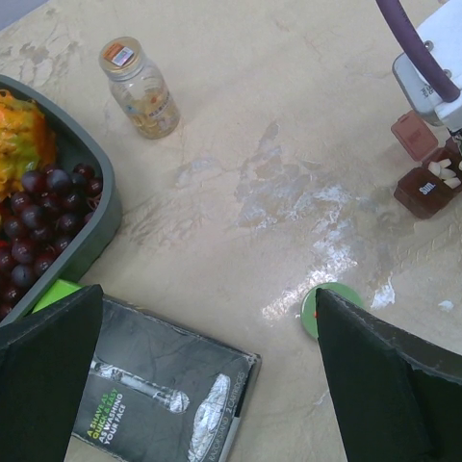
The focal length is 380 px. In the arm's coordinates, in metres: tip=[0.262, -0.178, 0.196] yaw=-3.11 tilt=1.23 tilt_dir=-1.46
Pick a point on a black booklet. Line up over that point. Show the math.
Black booklet: pixel (167, 390)
Spot straight below the gripper: (261, 341)
Error right in the image ≈ -0.062 m
Error up in the image ≈ -0.037 m
Image right, in the arm's axes = (cos(yaw), sin(yaw)) = (cos(-3.11), sin(-3.11)) = (-1.000, -0.032)
Image up, in the arm's axes = (-sin(yaw), cos(yaw)) = (0.032, -1.000)
Move = error right × image right + error up × image up = -0.062 × (-1.000, -0.032) + (-0.037) × (0.032, -1.000) = (0.061, 0.039) m
New position = tip + move = (0.262, -0.178) + (0.061, 0.039) = (0.323, -0.139) m
Length of the move = √(0.061² + 0.039²) = 0.072 m
Lined up before the move (within 0.02 m)? 0.072 ≥ 0.02, so no
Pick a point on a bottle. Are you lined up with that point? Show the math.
Bottle: pixel (138, 86)
Spot straight below the gripper: (261, 341)
Error right in the image ≈ -0.093 m
Error up in the image ≈ 0.216 m
Image right, in the arm's axes = (cos(yaw), sin(yaw)) = (cos(-3.11), sin(-3.11)) = (-1.000, -0.032)
Image up, in the arm's axes = (-sin(yaw), cos(yaw)) = (0.032, -1.000)
Move = error right × image right + error up × image up = -0.093 × (-1.000, -0.032) + 0.216 × (0.032, -1.000) = (0.100, -0.213) m
New position = tip + move = (0.262, -0.178) + (0.100, -0.213) = (0.362, -0.391) m
Length of the move = √(0.100² + (-0.213)²) = 0.235 m
Lined up (within 0.02 m)? 0.235 ≥ 0.02, so no
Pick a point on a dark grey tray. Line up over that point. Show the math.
Dark grey tray: pixel (97, 233)
Spot straight below the gripper: (261, 341)
Error right in the image ≈ -0.133 m
Error up in the image ≈ 0.088 m
Image right, in the arm's axes = (cos(yaw), sin(yaw)) = (cos(-3.11), sin(-3.11)) = (-1.000, -0.032)
Image up, in the arm's axes = (-sin(yaw), cos(yaw)) = (0.032, -1.000)
Move = error right × image right + error up × image up = -0.133 × (-1.000, -0.032) + 0.088 × (0.032, -1.000) = (0.136, -0.084) m
New position = tip + move = (0.262, -0.178) + (0.136, -0.084) = (0.398, -0.262) m
Length of the move = √(0.136² + (-0.084)²) = 0.160 m
Lined up before the move (within 0.02 m)? 0.160 ≥ 0.02, so no
